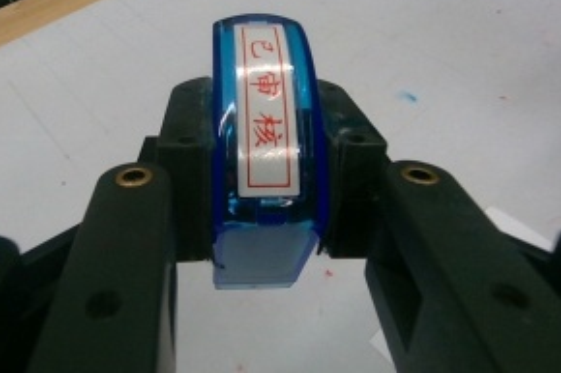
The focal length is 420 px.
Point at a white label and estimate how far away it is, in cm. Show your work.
Position in the image: (267, 126)
Edges: (238, 111), (294, 110)
Span in the image = sqrt((294 - 238)**2 + (111 - 110)**2) = 56 px
Real span ~ 1.2 cm
Depth = focal length * real span / span in the image = 420 * 1.2 / 56 = 9.0 cm
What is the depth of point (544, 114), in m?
0.262
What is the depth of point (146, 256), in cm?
5.8
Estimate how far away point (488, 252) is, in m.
0.058
